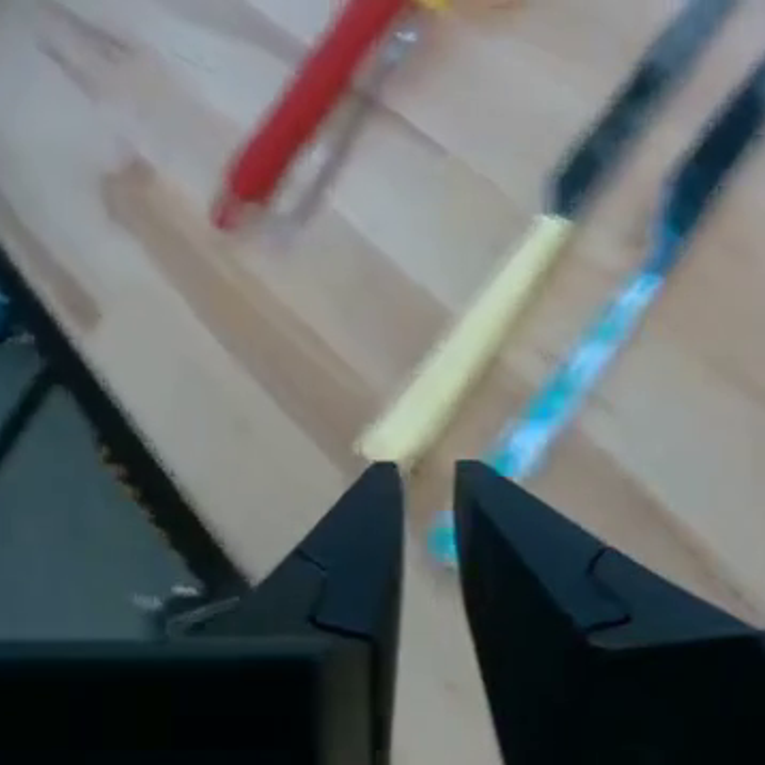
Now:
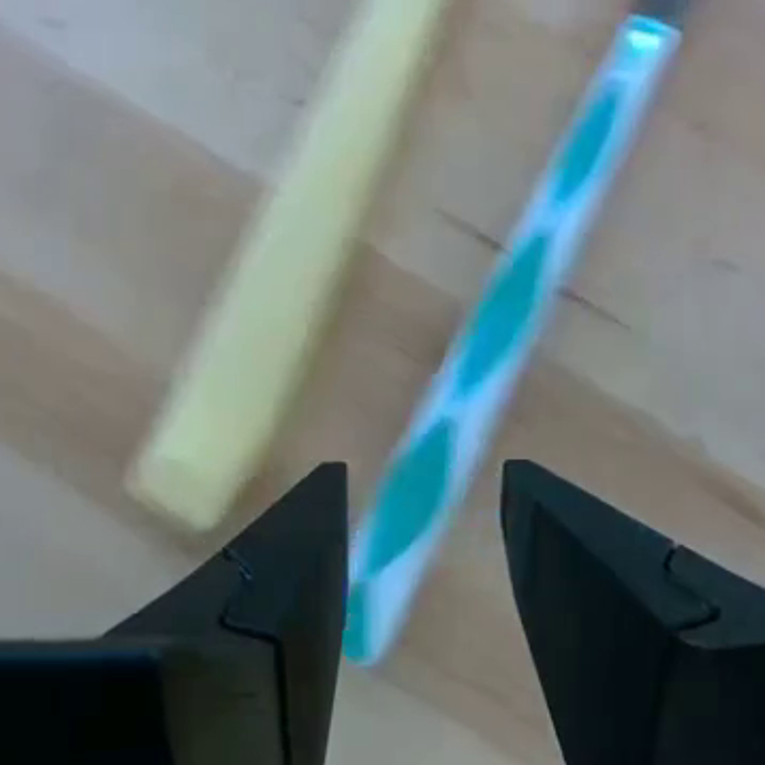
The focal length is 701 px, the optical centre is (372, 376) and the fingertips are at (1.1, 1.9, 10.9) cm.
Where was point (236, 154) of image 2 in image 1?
[447, 302]
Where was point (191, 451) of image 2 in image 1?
[389, 434]
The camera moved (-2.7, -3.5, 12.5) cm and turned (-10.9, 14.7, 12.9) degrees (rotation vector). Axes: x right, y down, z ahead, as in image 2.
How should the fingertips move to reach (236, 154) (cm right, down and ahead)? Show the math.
In image 1: (447, 302)
Lens distortion: small, but the shift is too small to rely on once the turn is undone
Depth: about 13.0 cm
Right of the camera = (x - centre x) * depth / focal length = (236 - 372) * 13.0 / 701 = -2.5 cm
Down from the camera = (y - centre y) * depth / focal length = (154 - 376) * 13.0 / 701 = -4.1 cm
From the fingertips = (right, down, depth) - fingertips = (-2.5, -4.1, 13.0) - (1.1, 1.9, 10.9) = (-3.6, -6.0, 2.1) cm
Between the fingers? no
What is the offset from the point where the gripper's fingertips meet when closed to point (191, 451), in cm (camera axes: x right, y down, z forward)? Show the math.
In image 1: (389, 434)
Lens distortion: small
Corrected for the turn = (389, 434) rotated by (10.9, -14.7, -12.9) degrees = (205, 316)
Disparity in y = 316 - 451 = -135 px
Pixels from centre = 316 - 376 = -60 px
Depth = (focal length * move down - pixels from centre * move ahead) / disparity = (701 * (-3.5) - (-60) * 12.5) / (-135) = (-2453.5 - (-750)) / (-135) = -1703.5 / (-135) = 12.6 cm
Right of the camera = (x - centre x) * depth / focal length = (191 - 372) * 12.6 / 701 = -3.3 cm
Down from the camera = (y - centre y) * depth / focal length = (451 - 376) * 12.6 / 701 = 1.3 cm
From the fingertips = (right, down, depth) - fingertips = (-3.3, 1.3, 12.6) - (1.1, 1.9, 10.9) = (-4.4, -0.6, 1.7) cm
Between the fingers? no
